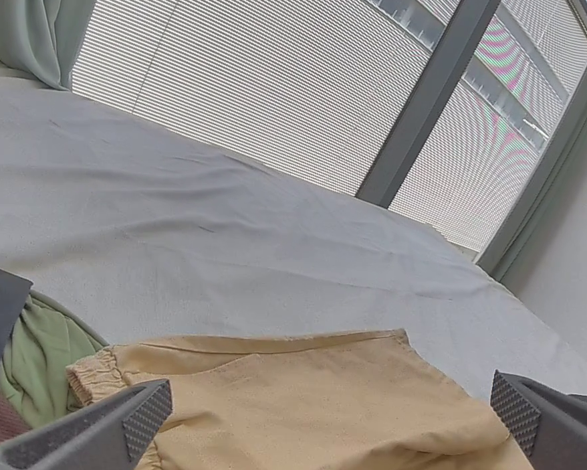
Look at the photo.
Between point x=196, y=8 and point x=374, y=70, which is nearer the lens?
The closer one is point x=196, y=8.

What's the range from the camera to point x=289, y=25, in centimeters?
The depth is 108.4 cm.

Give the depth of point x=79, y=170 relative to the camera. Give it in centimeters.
I'd say 51.1 cm.

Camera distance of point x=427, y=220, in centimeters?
Roughly 169.5 cm from the viewpoint.

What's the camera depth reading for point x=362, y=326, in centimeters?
Approximately 52.3 cm.

